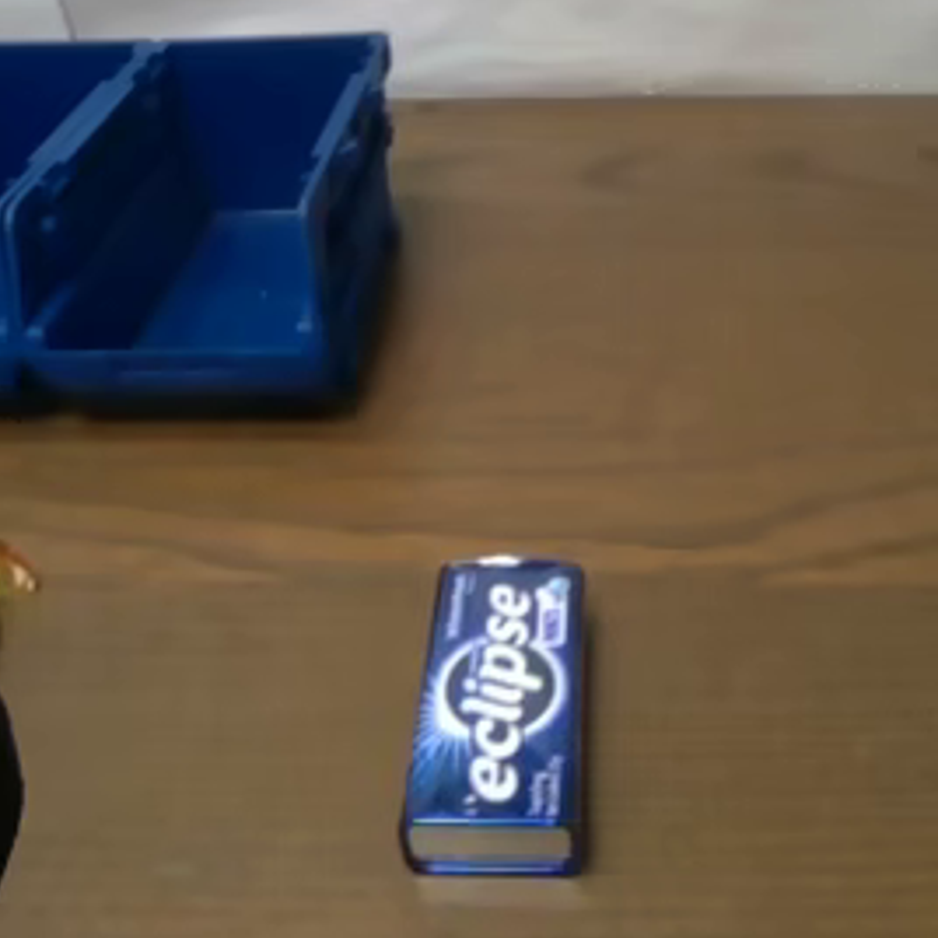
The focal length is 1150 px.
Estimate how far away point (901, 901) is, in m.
0.251
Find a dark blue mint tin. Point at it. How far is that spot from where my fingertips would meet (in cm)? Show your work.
Where the fingertips would meet: pixel (578, 692), depth: about 9.9 cm
Dark blue mint tin: pixel (491, 806), depth: about 24.9 cm
Ahead = object depth - fingertip depth = 24.9 - 9.9 = 15.0 cm
Right of the fingertips: about -1.8 cm
Down from the fingertips: about 7.1 cm
Distance = sqrt(ahead^2 + right^2 + down^2) = sqrt(15.0^2 + (-1.8)^2 + 7.1^2) = 16.7 cm
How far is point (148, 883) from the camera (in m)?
0.258
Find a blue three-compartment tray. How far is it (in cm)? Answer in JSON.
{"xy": [1, 222], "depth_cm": 35.6}
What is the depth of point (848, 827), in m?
0.266
